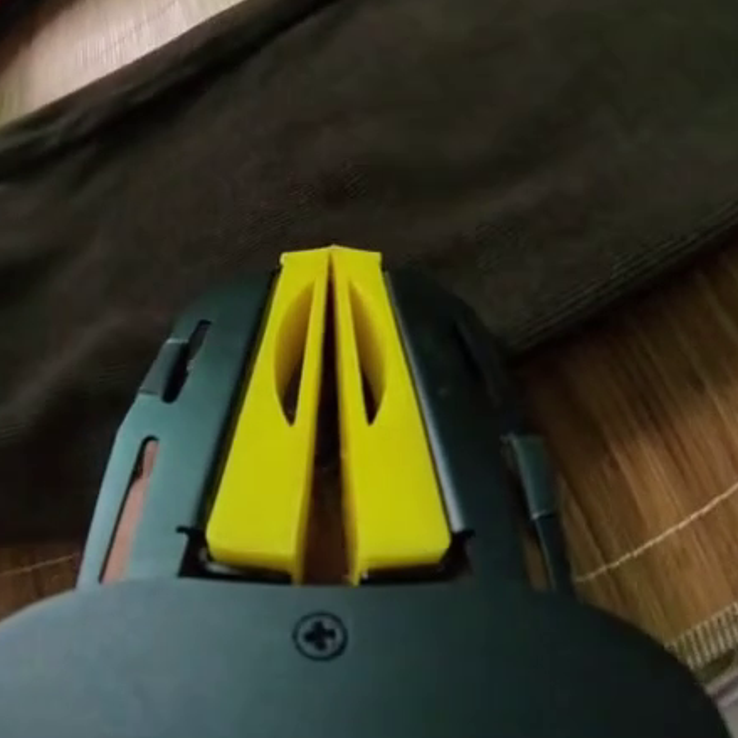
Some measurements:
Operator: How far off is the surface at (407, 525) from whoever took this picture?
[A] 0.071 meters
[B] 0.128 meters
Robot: [A]
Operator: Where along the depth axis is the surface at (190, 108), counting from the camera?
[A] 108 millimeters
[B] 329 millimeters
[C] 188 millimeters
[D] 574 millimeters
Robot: [C]
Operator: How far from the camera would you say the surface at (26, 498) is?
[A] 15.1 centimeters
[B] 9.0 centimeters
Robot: [A]
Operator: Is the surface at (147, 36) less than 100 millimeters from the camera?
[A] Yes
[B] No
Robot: [B]
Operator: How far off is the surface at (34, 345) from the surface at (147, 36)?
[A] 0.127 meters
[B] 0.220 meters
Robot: [B]
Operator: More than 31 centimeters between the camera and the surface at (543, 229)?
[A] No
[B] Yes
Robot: [A]
